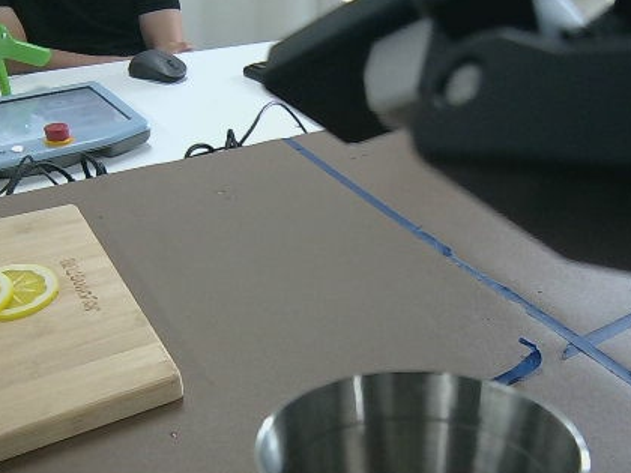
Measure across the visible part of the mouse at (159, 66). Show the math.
Physical span ≈ 9.4 cm
Endpoints: (129, 66), (185, 66)
Span in pixels = 185 - 129 = 56 px
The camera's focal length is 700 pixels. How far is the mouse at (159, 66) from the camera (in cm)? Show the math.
Distance = focal length × physical span / span in pixels = 700 × 9.4 / 56 = 117.5 cm
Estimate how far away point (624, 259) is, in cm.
7.3
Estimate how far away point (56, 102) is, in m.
1.00
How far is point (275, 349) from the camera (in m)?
0.44
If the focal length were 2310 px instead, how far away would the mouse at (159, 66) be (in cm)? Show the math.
Distance = focal length × physical span / span in pixels = 2310 × 9.4 / 56 = 387.8 cm
